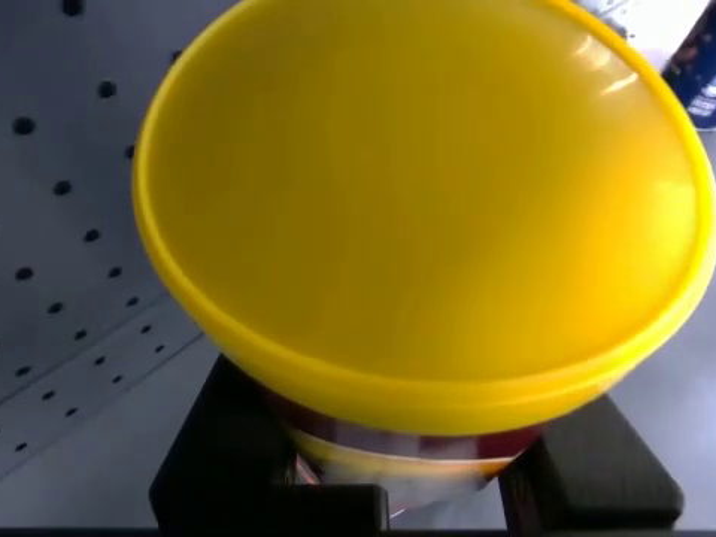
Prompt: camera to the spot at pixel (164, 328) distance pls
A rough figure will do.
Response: 26 cm

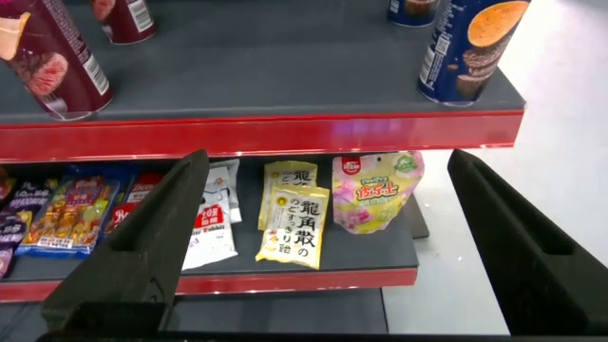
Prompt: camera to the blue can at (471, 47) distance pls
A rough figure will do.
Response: 27 cm

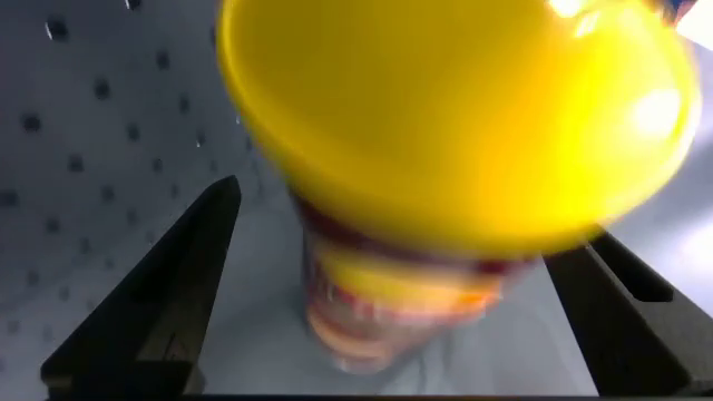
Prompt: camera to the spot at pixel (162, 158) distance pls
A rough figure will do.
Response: 20 cm

